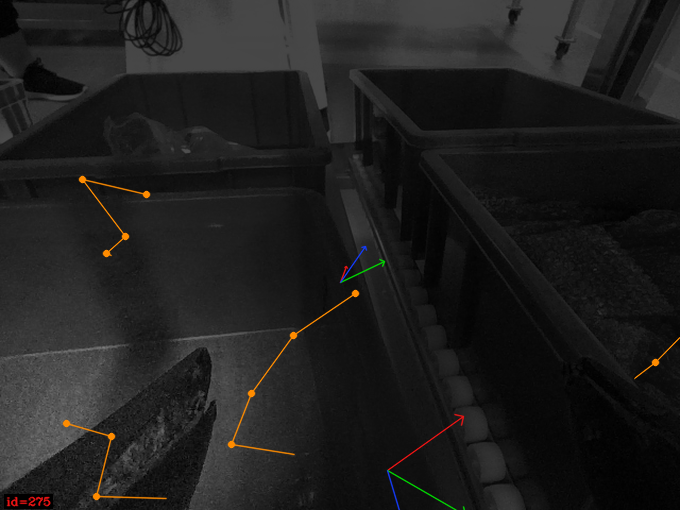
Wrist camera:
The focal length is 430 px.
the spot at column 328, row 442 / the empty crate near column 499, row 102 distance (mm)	798
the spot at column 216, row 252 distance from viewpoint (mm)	383
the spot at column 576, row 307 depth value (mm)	350
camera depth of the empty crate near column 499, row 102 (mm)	888
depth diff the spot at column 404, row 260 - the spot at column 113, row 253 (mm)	211
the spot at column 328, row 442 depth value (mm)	347
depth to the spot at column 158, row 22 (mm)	1027
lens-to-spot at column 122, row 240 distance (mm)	361
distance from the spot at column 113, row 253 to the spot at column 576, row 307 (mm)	392
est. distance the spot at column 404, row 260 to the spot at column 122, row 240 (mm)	343
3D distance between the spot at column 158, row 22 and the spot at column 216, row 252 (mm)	927
